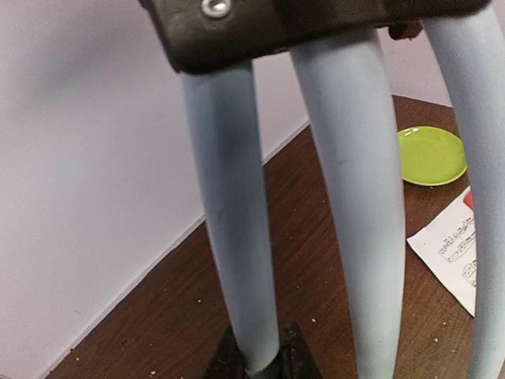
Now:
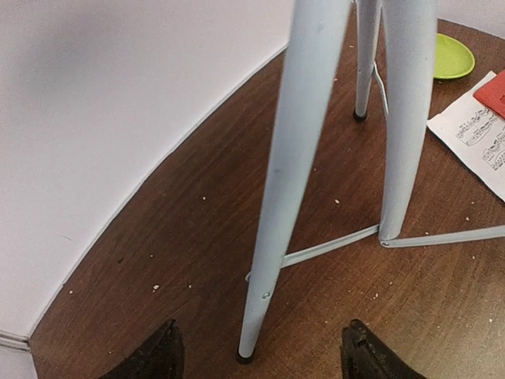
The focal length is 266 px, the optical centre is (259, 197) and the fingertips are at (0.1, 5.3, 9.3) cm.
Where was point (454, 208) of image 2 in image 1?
[424, 330]
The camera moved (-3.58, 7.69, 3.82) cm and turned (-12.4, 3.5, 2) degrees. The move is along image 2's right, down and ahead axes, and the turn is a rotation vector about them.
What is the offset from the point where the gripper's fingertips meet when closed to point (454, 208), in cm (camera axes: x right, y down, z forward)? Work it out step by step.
Same point in image 1: (424, 330)
Lens distortion: noticeable, but triangulation still works here
Without the rotation = (424, 330) rotated by (12.4, -3.5, -2) degrees = (394, 256)
Parallax in x = 394 - 454 = -60 px
Pixels from centre = 394 - 259 = 135 px
Depth = (focal length * move right - pixels from centre * move ahead) / parallax = (266 * (-3.58) - 135 * 3.82) / (-60) = (-952.28 - 515.7) / (-60) = -1467.98 / (-60) = 24.5 cm
Right of the camera ≈ 22.1 cm
Down from the camera ≈ 1.2 cm
Offset = (right, down, depth) - fingertips = (22.1, 1.2, 24.5) - (0.1, 5.3, 9.3) = (22.0, -4.1, 15.2) cm
Would closing now pinch that exact spot? no
